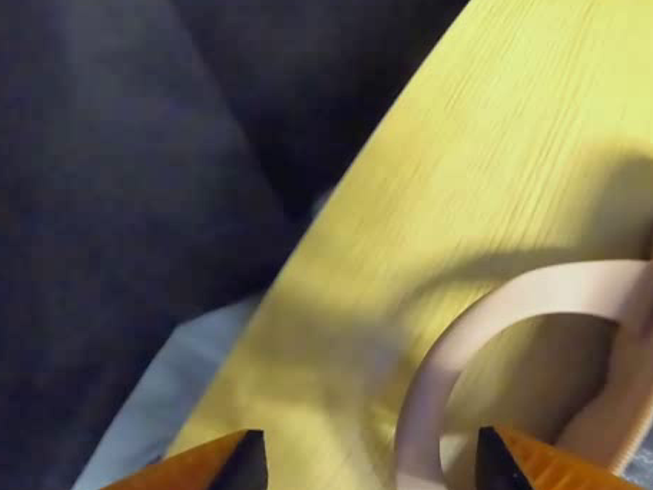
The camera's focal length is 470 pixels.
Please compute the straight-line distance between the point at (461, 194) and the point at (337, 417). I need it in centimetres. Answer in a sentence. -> As the crow flies, the point at (461, 194) to the point at (337, 417) is 12.5 cm.
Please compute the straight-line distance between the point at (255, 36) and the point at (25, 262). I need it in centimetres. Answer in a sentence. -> As the crow flies, the point at (255, 36) to the point at (25, 262) is 35.3 cm.
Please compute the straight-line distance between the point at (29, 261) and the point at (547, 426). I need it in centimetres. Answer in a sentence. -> As the crow flies, the point at (29, 261) to the point at (547, 426) is 48.6 cm.
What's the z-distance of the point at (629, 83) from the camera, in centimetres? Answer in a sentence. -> From the lens, the point at (629, 83) is about 22.2 cm away.
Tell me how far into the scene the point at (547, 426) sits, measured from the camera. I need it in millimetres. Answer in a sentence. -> The point at (547, 426) appears at a camera distance of 167 mm.
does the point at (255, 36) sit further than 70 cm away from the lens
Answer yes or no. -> No
